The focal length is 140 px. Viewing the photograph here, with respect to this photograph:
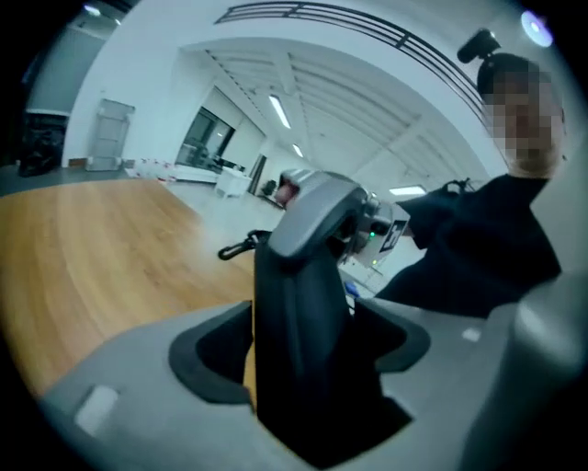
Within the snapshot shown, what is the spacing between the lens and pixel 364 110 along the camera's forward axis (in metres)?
1.502

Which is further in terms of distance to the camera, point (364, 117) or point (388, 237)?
point (364, 117)

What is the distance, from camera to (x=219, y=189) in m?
3.573

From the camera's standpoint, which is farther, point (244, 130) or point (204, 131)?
point (244, 130)

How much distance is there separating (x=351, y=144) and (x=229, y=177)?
10.488ft

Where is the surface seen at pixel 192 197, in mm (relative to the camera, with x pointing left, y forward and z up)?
(2478, 2649, 816)

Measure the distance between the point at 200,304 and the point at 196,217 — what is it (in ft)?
1.366

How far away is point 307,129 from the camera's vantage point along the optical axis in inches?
118.81

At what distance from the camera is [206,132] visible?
2897 millimetres

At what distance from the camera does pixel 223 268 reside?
0.399 meters

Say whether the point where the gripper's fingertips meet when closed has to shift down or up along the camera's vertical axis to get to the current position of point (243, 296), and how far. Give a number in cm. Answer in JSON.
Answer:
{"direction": "down", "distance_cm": 12.7}

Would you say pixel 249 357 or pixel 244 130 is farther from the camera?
pixel 244 130

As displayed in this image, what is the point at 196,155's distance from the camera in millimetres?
3096

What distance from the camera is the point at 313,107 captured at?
2.028m

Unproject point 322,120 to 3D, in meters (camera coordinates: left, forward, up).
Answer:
(-0.445, 2.313, 2.270)

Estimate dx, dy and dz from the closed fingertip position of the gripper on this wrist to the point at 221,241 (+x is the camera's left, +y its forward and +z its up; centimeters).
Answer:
(31.9, 39.3, 2.0)

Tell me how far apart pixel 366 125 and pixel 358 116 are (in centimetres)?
20.4

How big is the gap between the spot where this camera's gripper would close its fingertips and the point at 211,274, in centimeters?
36.3

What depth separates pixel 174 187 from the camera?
246.3 cm

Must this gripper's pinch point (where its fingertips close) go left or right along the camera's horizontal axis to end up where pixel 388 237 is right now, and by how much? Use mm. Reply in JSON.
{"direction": "right", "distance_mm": 106}

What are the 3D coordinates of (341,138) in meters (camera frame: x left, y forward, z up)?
(-0.891, 2.636, 2.078)

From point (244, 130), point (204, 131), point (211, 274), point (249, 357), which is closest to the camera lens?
point (249, 357)

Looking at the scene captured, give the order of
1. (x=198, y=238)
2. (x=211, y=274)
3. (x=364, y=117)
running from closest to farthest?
(x=211, y=274) → (x=198, y=238) → (x=364, y=117)

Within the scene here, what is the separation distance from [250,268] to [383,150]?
2.761m

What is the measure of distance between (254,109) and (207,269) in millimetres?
4659

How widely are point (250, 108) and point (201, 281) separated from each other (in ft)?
15.452

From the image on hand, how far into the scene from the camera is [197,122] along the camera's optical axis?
8.043 feet
